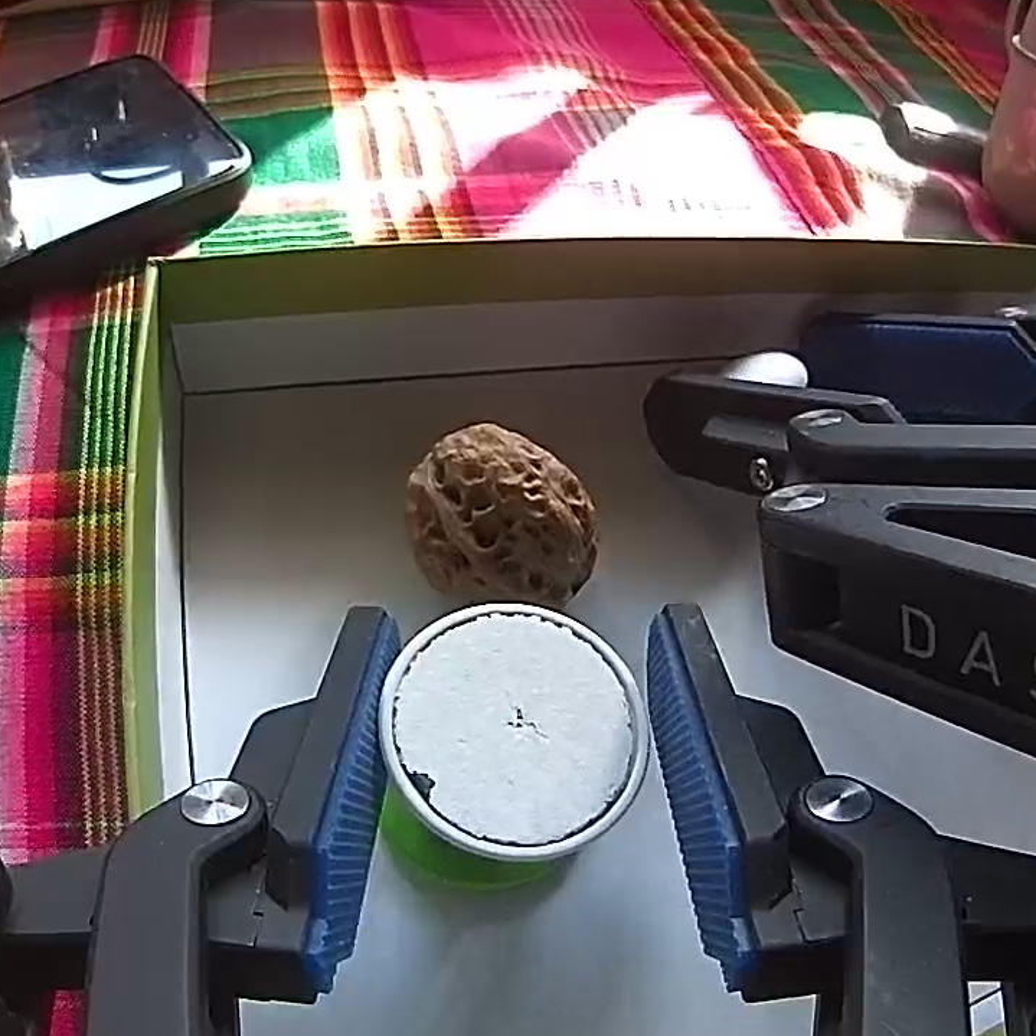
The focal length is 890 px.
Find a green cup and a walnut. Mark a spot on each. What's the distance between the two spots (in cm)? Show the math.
Green cup: at (513, 745), depth ≈ 10.0 cm
Walnut: at (502, 509), depth ≈ 12.9 cm
Offset across the image ≈ 2.5 cm
Depth offset = 12.9 − 10.0 = 2.9 cm
Straight-line distance = √(offset across the image² + depth offset²) = √(2.5² + 2.9²) = 3.8 cm
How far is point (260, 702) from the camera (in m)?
0.128
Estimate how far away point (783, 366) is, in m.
0.165
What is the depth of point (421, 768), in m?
0.096
